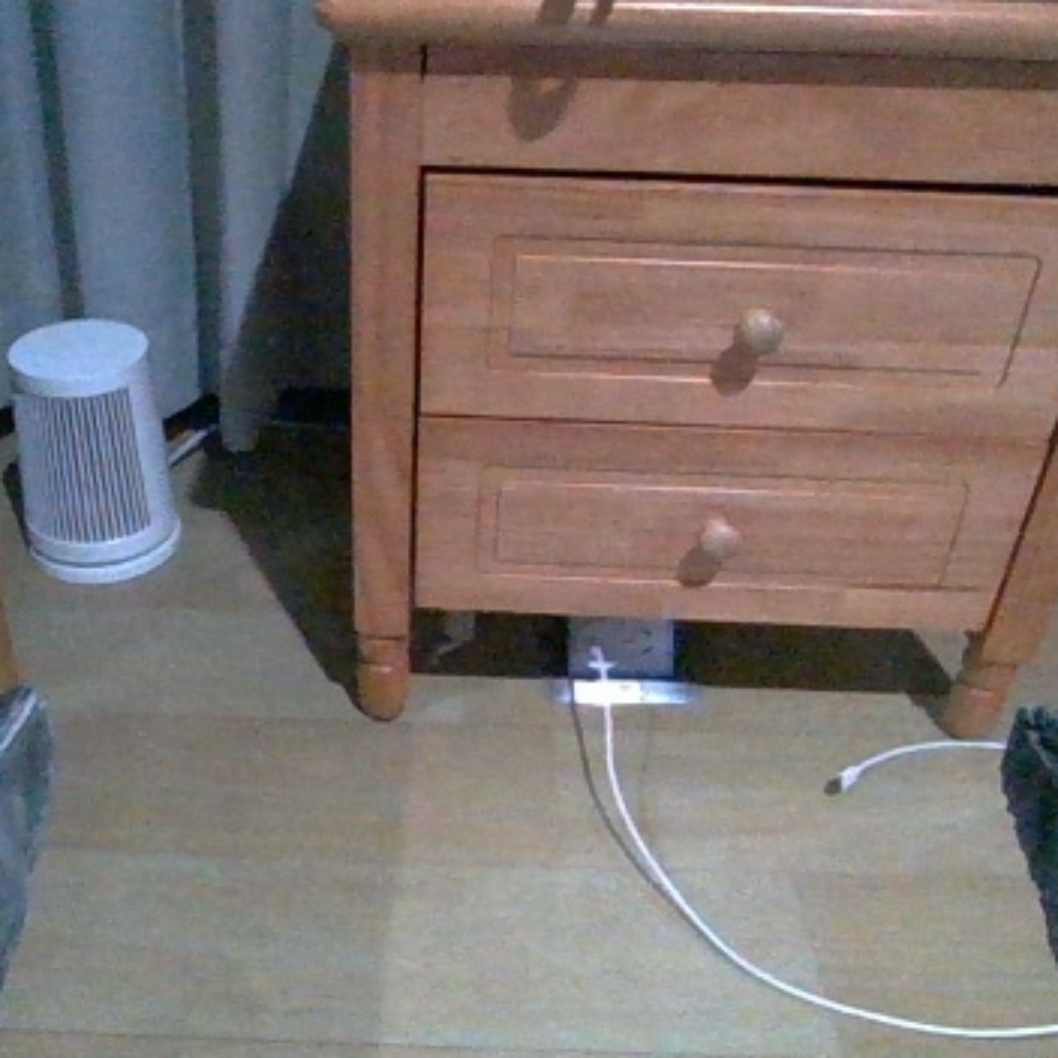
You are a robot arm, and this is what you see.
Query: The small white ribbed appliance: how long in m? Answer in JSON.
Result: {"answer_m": 0.22}
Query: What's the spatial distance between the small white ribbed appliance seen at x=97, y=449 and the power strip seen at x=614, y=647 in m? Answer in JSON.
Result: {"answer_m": 0.44}
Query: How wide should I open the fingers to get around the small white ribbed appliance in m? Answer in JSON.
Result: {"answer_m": 0.12}
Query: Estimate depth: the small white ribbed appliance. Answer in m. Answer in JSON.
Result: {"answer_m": 0.97}
